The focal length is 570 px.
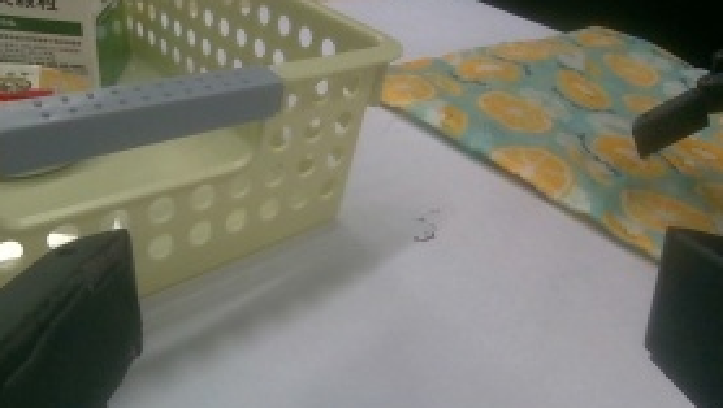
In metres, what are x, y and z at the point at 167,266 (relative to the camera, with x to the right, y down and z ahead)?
(-0.067, 0.022, 0.193)

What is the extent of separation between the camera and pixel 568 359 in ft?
0.693

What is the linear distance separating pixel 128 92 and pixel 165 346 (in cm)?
8.6

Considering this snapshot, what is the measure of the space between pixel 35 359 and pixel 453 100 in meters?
0.329

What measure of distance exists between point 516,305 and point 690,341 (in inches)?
5.87

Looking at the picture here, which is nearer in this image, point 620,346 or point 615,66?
point 620,346

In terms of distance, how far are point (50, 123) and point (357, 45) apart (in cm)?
12.8

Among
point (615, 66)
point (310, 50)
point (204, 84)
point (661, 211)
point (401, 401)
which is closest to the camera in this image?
point (204, 84)

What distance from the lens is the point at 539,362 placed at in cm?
20.8

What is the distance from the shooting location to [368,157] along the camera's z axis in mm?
308

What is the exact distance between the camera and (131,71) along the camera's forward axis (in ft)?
1.115

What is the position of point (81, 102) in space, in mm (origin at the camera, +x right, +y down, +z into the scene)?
(-66, -24, 130)

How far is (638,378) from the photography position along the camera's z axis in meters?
0.211

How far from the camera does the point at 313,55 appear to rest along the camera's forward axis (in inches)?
9.56

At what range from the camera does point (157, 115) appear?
141mm

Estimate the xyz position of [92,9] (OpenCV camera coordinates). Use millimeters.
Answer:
(-129, -93, 266)

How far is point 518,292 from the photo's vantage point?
23.9 cm

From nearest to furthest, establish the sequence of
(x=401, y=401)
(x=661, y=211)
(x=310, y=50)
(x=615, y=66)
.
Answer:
(x=401, y=401), (x=310, y=50), (x=661, y=211), (x=615, y=66)

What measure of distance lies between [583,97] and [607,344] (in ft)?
0.821

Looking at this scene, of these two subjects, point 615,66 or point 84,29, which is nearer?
point 84,29

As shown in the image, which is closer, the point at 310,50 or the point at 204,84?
the point at 204,84

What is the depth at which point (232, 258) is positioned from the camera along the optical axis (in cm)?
21.7

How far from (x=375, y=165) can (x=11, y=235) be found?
0.191 metres
